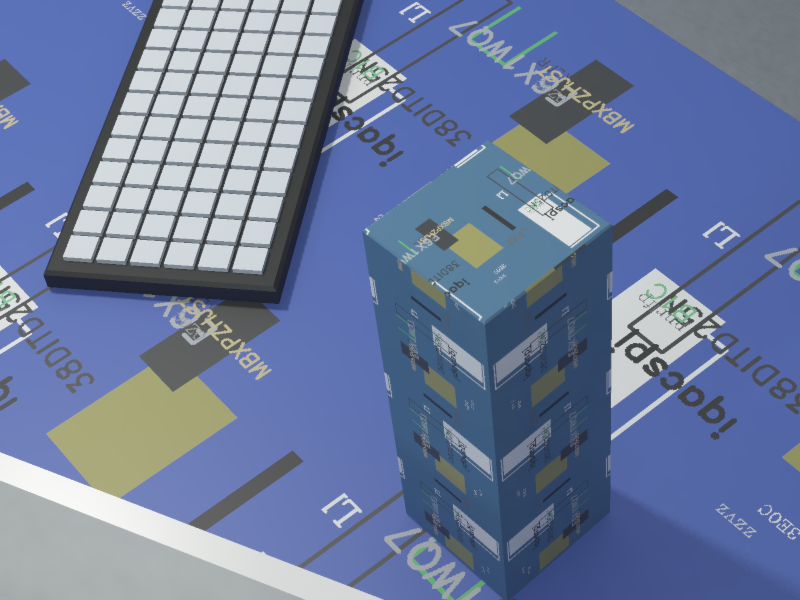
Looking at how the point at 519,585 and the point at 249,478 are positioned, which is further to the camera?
the point at 249,478

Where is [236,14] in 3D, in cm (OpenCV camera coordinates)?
(-10.0, -17.4, 103.1)

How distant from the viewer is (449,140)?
3.175 feet

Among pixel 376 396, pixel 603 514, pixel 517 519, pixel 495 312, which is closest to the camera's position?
pixel 495 312

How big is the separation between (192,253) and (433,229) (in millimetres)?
283

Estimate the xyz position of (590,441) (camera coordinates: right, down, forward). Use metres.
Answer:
(0.083, 0.062, 0.737)

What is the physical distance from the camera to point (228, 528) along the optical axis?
0.809 metres

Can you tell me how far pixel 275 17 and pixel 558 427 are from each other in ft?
1.373

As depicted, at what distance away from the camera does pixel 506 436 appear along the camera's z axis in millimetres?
679

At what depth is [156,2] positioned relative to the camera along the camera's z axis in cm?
105.0

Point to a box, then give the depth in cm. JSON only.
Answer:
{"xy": [497, 362], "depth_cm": 64.0}

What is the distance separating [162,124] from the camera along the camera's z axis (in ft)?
3.192

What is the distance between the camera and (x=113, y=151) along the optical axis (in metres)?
0.962

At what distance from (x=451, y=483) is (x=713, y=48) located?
1.354 meters

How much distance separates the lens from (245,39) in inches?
39.96

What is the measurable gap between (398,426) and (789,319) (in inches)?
9.24

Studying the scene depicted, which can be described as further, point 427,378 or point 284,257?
point 284,257

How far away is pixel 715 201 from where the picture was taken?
3.014ft
